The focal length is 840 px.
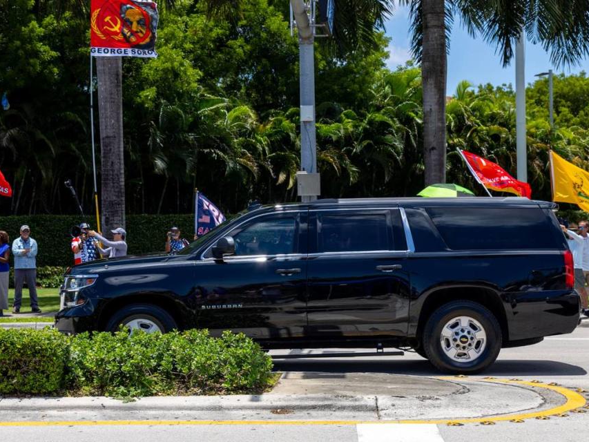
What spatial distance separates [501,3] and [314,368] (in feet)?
37.8

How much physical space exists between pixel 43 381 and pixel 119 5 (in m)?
9.78

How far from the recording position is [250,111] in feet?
91.2

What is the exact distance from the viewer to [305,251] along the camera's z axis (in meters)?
9.52

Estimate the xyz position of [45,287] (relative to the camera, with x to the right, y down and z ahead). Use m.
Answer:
(-7.12, 1.91, 24.05)

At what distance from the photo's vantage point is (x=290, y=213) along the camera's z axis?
9680mm

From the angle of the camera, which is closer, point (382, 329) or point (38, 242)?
point (382, 329)

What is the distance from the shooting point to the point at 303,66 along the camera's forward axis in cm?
1446

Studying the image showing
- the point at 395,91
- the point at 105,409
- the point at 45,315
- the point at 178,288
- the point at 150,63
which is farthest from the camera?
the point at 395,91

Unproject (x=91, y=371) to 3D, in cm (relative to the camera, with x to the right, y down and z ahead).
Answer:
(-189, 140, 782)

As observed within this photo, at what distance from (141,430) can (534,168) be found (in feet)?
83.5

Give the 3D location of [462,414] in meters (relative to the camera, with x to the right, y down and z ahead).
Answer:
(1.45, 1.67, 7.29)

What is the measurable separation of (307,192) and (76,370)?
6.99 metres

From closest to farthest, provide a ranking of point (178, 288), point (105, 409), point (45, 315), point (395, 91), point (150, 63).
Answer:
point (105, 409) → point (178, 288) → point (45, 315) → point (150, 63) → point (395, 91)

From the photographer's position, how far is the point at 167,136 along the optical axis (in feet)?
84.3

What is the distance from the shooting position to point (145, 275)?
30.7 ft

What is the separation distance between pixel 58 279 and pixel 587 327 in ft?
49.7

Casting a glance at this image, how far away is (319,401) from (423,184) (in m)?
23.2

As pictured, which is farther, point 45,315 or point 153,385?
point 45,315

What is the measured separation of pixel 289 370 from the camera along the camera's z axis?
9969 mm

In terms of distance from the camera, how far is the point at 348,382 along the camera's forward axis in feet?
27.0

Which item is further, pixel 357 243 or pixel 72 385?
pixel 357 243

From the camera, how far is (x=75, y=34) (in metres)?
24.0
